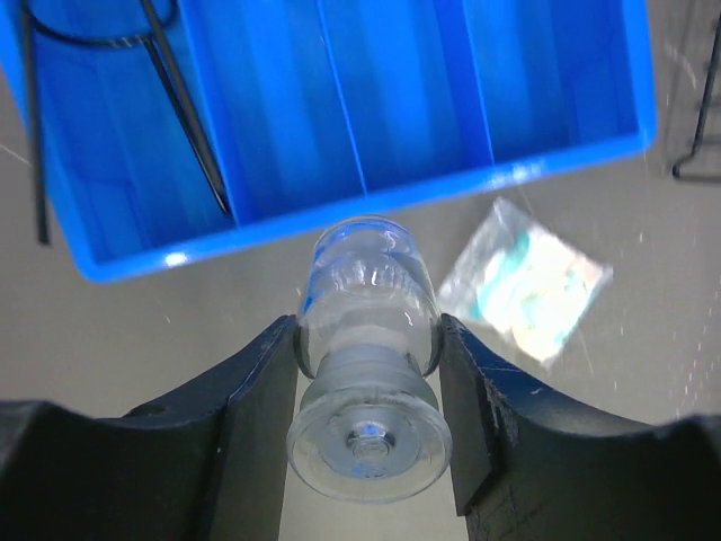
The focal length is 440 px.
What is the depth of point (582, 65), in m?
0.286
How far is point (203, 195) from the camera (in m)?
0.324
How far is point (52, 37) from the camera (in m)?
0.259
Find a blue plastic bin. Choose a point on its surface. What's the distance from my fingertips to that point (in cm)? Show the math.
Where the fingertips would meet: at (369, 328), depth ≈ 14.9 cm
Blue plastic bin: at (344, 107), depth ≈ 31.0 cm
Ahead = object depth - fingertip depth = 31.0 - 14.9 = 16.1 cm
Right of the fingertips ≈ -1.7 cm
Down from the fingertips ≈ -13.5 cm
Straight-line distance = √(ahead² + right² + down²) = √(16.1² + (-1.7)² + (-13.5)²) = 21.1 cm
